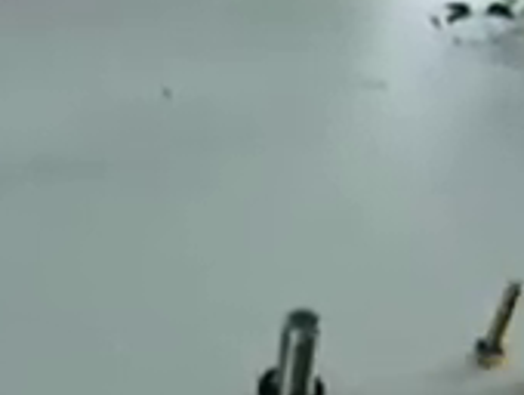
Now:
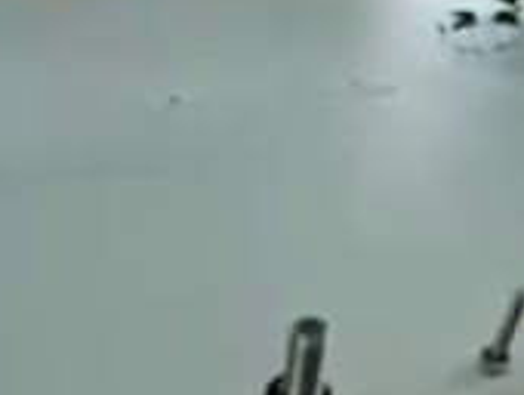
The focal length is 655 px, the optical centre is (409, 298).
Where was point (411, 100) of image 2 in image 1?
[404, 93]
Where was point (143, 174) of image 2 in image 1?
[136, 168]
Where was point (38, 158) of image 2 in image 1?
[31, 153]
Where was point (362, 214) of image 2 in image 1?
[355, 207]
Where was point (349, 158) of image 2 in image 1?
[342, 152]
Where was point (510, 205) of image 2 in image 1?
[503, 197]
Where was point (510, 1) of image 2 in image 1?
out of view
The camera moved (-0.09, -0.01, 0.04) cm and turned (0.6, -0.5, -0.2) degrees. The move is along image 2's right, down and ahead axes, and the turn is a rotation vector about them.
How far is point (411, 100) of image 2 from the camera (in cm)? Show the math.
Same point in image 1: (404, 93)
Lens distortion: too large to triangulate
Depth ≈ 73.8 cm
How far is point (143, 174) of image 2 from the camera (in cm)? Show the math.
Same point in image 1: (136, 168)
Lens distortion: too large to triangulate
Depth ≈ 49.7 cm
